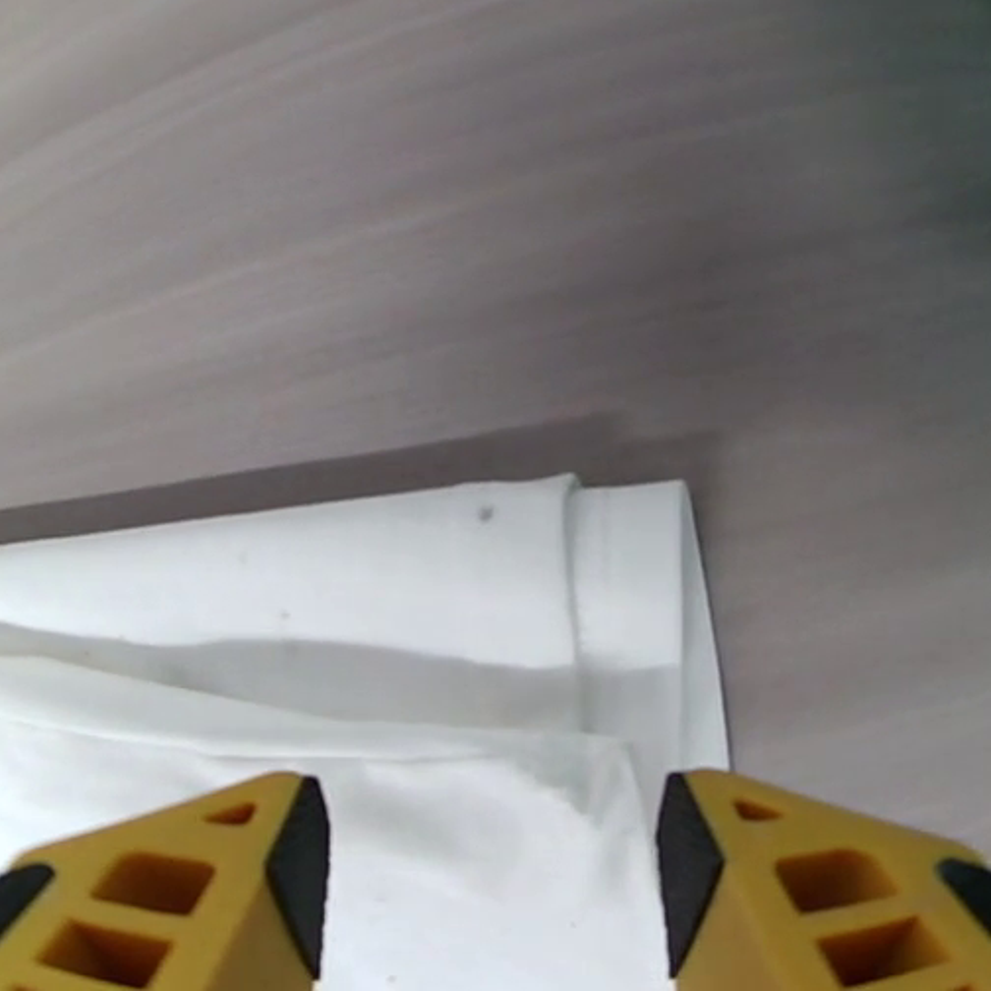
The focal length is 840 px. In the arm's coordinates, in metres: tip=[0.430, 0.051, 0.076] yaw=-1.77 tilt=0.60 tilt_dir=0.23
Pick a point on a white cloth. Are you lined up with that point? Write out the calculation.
White cloth: at (486, 661)
Spot straight below the gripper: (614, 680)
Gap right in the image: about -0.025 m
Gap up in the image: about 0.003 m
Image right, in the arm's axes = (cos(yaw), sin(yaw)) = (cos(-1.77), sin(-1.77)) = (-0.198, -0.980)
Image up, in the arm's axes = (-sin(yaw), cos(yaw)) = (0.980, -0.198)
Move = gap right * image right + gap up * image up = -0.025 * (-0.198, -0.980) + 0.003 * (0.980, -0.198) = (0.008, 0.024) m
Target = tip + move = (0.430, 0.051) + (0.008, 0.024) = (0.438, 0.075) m
Distance to move = sqrt(0.008^2 + 0.024^2) = 0.025 m
Lined up (within 0.02 m)? 0.025 >= 0.02, so no
